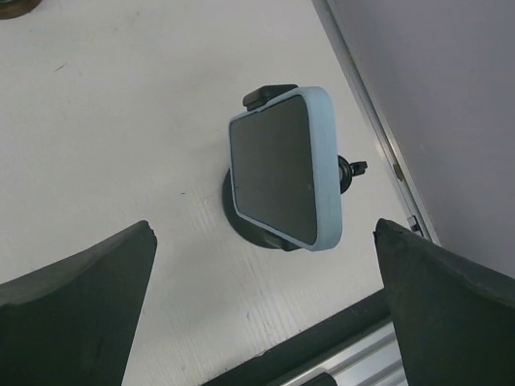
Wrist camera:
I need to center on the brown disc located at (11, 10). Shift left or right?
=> Left
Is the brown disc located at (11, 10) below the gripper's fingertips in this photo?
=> No
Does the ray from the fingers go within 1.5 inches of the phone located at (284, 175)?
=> Yes
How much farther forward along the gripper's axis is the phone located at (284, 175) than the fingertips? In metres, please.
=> Around 0.045 metres
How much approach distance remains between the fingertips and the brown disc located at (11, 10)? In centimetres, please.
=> Around 28.3 centimetres
